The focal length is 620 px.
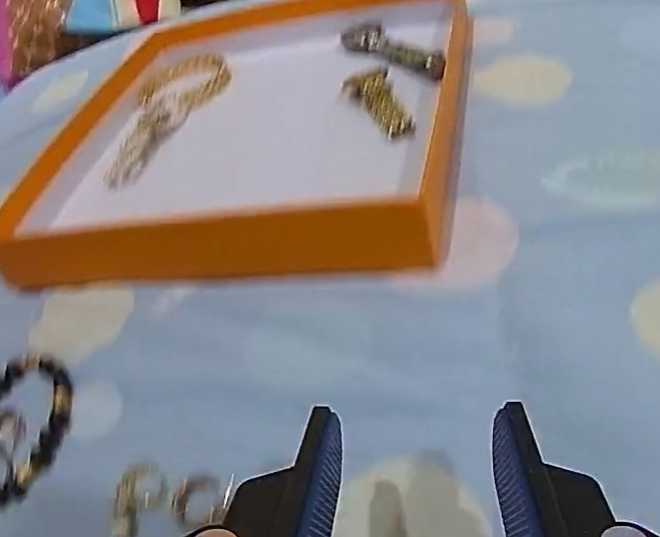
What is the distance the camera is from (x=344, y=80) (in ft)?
1.049

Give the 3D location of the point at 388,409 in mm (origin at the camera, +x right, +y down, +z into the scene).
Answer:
(16, 40, 175)

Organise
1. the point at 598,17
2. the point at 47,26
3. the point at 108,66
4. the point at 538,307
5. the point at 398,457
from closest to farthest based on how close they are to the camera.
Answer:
the point at 398,457 → the point at 538,307 → the point at 598,17 → the point at 108,66 → the point at 47,26

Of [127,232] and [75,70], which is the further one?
[75,70]

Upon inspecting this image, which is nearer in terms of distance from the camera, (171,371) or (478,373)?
(478,373)

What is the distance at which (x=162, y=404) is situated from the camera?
202mm

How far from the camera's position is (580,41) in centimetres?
29.1

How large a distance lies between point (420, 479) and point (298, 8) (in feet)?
0.981

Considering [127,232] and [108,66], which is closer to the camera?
[127,232]

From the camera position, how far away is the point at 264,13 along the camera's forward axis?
36.6 cm

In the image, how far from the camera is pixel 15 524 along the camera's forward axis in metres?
0.184

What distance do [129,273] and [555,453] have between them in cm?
17.5

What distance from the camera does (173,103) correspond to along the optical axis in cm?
35.6

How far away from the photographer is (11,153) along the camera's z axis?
40.1 centimetres

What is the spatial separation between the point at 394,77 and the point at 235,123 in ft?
0.282

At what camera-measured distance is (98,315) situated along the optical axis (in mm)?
245

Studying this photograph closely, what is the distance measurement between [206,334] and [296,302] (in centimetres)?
3.5

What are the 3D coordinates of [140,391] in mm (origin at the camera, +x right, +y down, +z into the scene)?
(-67, 42, 209)

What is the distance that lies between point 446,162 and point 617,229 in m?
0.068

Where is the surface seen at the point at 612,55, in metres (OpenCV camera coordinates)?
(0.138, -0.108, 0.274)

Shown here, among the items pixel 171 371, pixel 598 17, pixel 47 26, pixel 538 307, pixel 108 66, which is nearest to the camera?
pixel 538 307

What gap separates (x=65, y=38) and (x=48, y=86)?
127 mm

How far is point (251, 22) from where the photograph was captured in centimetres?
37.2
